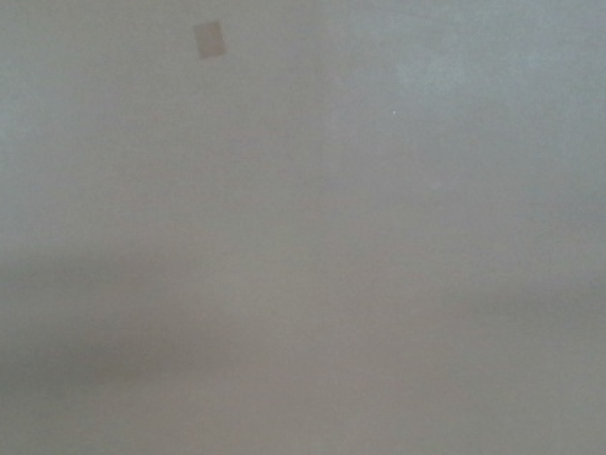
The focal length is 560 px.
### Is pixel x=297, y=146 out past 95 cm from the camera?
No.

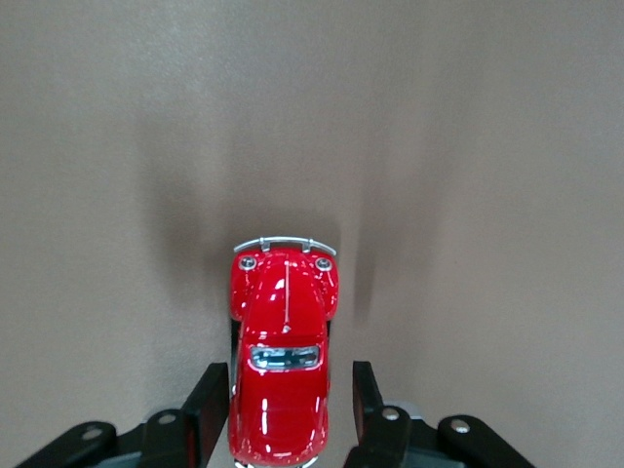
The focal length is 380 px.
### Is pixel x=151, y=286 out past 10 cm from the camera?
Yes.

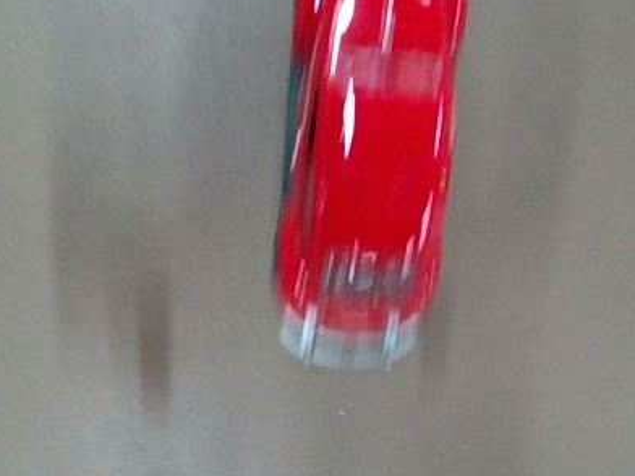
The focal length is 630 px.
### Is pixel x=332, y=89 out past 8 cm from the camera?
Yes.

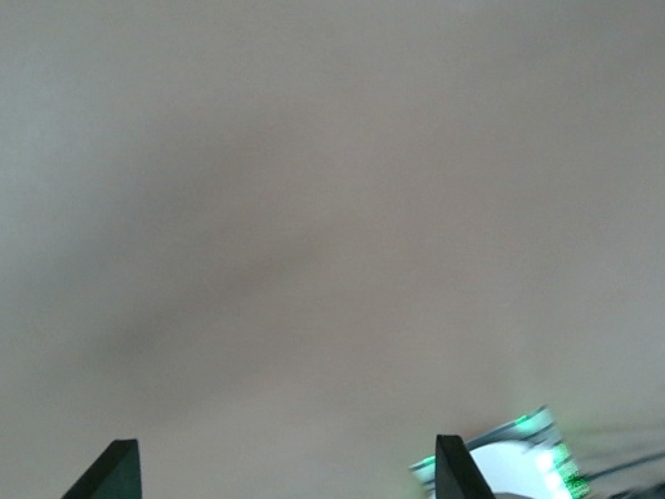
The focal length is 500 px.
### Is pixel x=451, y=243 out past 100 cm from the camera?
No.

